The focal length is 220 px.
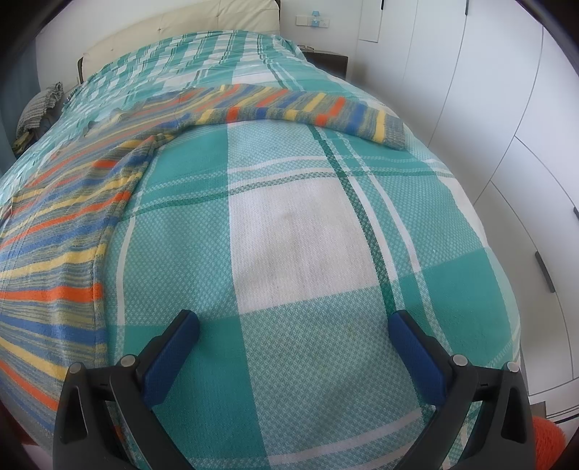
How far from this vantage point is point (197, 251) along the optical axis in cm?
11.3

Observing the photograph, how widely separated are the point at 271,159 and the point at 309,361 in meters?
0.136

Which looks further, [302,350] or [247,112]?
[247,112]

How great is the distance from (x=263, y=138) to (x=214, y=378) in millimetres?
179

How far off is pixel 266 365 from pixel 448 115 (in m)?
1.109

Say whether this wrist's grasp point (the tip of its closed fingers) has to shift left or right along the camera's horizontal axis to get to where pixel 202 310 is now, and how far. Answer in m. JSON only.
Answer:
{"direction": "left", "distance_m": 0.043}

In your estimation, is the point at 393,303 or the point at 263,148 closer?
the point at 393,303

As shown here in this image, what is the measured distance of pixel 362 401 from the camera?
3.04 inches

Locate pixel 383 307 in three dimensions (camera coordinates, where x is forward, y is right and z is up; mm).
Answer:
(99, 44, -29)

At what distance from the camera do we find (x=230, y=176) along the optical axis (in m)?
0.146

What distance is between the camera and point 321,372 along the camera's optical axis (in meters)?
0.084

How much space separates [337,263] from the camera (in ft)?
0.365

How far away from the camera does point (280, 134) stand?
0.584 ft

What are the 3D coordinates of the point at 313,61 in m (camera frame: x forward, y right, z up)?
(1.069, 0.139, 1.213)

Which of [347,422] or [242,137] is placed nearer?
[347,422]

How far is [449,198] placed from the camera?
0.148 meters

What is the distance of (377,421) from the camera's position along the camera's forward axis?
2.83 inches

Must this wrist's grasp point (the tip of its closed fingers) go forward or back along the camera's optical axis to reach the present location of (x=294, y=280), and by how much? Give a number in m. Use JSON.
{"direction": "back", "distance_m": 0.023}

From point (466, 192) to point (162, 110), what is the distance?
102.1 centimetres

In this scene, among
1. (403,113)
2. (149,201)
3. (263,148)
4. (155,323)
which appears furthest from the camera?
(403,113)

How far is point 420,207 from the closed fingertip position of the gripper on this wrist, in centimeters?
11.1

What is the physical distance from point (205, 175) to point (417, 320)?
0.163 metres

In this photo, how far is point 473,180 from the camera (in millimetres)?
638

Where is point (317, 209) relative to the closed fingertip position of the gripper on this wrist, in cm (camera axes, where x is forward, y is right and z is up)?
(0.0, 1.4, 5.9)

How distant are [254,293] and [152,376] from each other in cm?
6.0

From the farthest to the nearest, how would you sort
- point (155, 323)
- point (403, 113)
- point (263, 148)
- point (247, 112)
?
point (403, 113) → point (247, 112) → point (263, 148) → point (155, 323)

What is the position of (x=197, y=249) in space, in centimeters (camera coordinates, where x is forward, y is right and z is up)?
(11.4, -5.1, -0.1)
